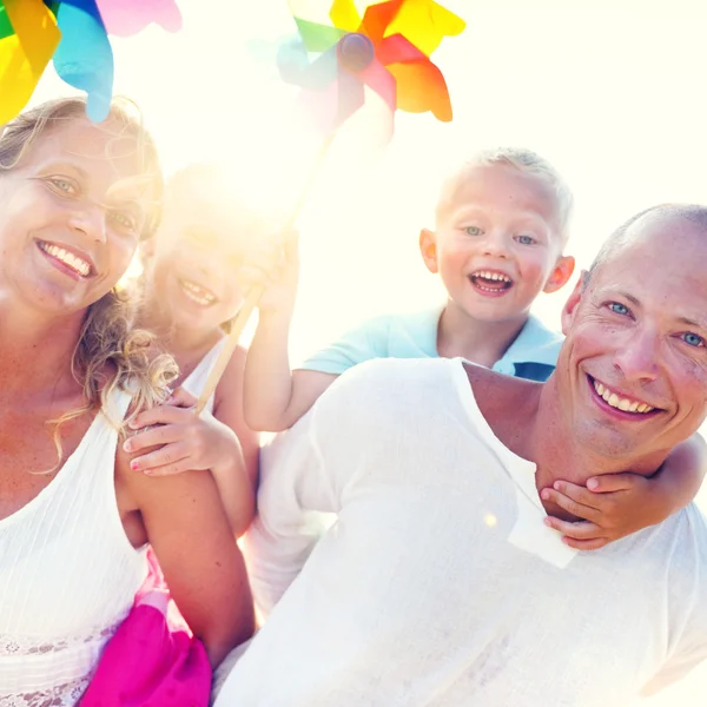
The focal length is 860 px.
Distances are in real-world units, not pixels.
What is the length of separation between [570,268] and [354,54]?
140 cm

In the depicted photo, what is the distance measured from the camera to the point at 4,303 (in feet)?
7.16

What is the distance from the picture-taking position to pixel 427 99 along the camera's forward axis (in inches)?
91.0

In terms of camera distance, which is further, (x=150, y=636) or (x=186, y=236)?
(x=186, y=236)

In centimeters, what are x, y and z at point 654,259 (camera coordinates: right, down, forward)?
(65, -20, 188)

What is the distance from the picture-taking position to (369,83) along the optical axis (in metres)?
2.25

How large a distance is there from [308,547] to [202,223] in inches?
45.3

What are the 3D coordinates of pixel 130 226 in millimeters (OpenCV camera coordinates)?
(-584, -331, 2260)

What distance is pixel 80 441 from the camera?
2.15 meters

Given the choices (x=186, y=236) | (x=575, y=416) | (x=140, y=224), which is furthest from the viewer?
(x=186, y=236)

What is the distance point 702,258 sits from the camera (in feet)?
6.08

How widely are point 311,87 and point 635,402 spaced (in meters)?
1.11

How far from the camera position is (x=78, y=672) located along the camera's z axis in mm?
2119

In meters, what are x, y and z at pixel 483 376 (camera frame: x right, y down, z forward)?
(0.32, 0.06, 2.11)

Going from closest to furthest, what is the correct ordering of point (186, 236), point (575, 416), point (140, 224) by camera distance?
point (575, 416)
point (140, 224)
point (186, 236)

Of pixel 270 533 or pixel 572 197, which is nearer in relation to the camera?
pixel 270 533

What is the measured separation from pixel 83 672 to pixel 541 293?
6.40ft

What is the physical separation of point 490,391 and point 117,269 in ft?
3.29

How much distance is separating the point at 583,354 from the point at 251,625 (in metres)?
1.17

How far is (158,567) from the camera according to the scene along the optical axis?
239cm

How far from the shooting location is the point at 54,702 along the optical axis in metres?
2.09

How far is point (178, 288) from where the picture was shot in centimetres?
286

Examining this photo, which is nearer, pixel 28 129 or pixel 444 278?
pixel 28 129
